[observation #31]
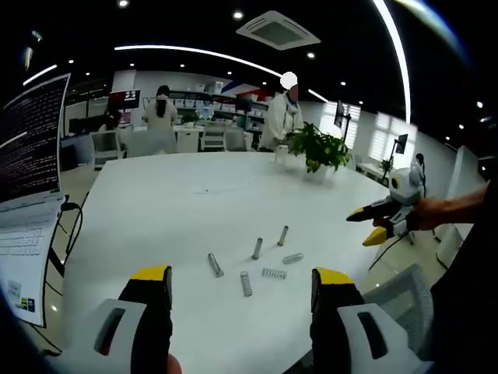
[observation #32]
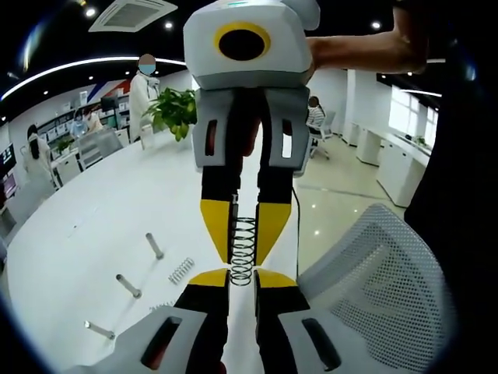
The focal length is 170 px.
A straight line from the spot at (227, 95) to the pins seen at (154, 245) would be twenty-five centimetres long.
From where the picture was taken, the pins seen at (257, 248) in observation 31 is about thirty-four centimetres away.
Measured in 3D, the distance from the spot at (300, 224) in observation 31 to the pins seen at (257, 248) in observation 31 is twenty-three centimetres.
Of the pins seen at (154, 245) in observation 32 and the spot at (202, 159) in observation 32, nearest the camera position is the spot at (202, 159) in observation 32.
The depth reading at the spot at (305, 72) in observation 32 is eight centimetres.
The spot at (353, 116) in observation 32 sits three hundred fifty-one centimetres from the camera.
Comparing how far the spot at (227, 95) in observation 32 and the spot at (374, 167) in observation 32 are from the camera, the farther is the spot at (374, 167) in observation 32.
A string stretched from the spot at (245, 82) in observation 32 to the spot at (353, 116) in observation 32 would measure five hundred five centimetres.
